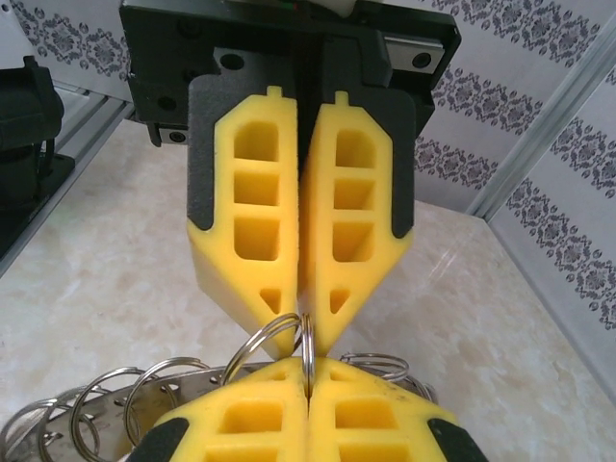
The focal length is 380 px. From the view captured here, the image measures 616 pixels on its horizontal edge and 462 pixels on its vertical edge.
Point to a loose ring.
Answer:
[262,346]

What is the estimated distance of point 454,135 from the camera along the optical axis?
2.403 feet

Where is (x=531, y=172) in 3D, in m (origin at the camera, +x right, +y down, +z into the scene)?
(0.446, -0.124, 0.749)

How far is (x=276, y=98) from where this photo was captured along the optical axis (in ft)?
0.309

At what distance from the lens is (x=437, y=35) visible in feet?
0.397

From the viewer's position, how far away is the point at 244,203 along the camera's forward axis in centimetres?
9.7

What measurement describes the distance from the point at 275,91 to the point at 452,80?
671 millimetres

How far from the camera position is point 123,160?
518mm

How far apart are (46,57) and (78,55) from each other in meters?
0.050

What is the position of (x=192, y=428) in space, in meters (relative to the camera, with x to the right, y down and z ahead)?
(-0.019, 0.031, 0.061)

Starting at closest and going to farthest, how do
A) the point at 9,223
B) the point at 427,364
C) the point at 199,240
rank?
the point at 199,240 → the point at 9,223 → the point at 427,364

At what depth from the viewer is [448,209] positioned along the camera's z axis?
76.6 cm

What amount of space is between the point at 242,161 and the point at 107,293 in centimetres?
32.5

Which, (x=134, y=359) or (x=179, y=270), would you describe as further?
(x=179, y=270)

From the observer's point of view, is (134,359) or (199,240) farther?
(134,359)

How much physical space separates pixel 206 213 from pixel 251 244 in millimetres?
16

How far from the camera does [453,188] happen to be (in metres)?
0.809

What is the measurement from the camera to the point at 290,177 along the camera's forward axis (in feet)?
0.302
